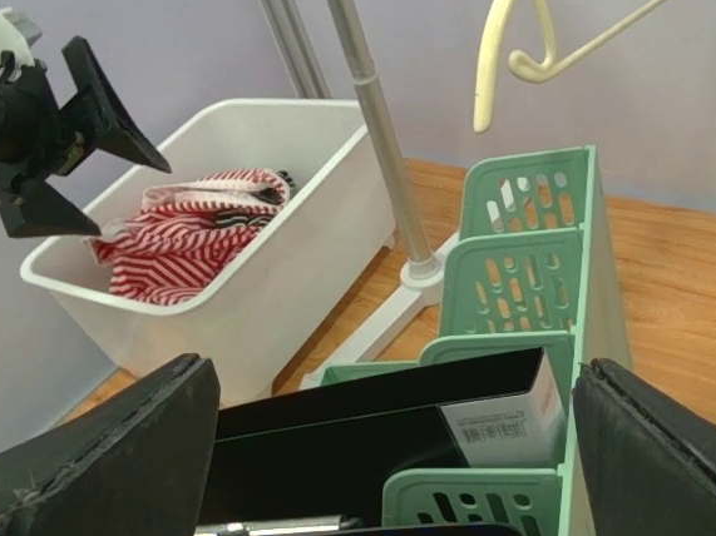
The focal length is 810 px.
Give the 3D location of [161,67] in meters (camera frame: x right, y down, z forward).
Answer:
(-0.237, -0.244, 0.992)

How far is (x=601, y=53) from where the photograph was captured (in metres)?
0.803

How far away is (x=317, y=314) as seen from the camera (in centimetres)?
85.4

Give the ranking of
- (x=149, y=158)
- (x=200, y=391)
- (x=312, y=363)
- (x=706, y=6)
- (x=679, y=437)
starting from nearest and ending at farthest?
(x=679, y=437), (x=200, y=391), (x=149, y=158), (x=706, y=6), (x=312, y=363)

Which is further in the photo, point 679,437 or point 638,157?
point 638,157

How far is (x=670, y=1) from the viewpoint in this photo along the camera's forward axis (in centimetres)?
72.1

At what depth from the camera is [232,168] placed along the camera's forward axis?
105.2 cm

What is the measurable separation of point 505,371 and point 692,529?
235mm

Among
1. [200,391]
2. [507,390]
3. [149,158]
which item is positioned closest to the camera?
[200,391]

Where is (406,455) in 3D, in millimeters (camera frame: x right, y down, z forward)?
(21, 79, 341)

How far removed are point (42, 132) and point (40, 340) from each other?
40.3 cm

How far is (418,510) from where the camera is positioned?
1.184 feet

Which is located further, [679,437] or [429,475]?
[429,475]

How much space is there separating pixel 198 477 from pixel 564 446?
24.1 cm

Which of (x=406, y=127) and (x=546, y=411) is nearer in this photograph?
(x=546, y=411)

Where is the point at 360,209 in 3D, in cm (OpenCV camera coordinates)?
(0.4, -6.2, 86.7)

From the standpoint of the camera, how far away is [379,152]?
767 millimetres

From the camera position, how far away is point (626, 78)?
80.4cm

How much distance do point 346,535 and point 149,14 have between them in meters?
0.818

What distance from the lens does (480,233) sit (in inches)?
21.91

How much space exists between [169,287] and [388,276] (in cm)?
24.1

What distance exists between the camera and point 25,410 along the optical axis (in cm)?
95.1

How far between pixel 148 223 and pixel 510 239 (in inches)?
21.49
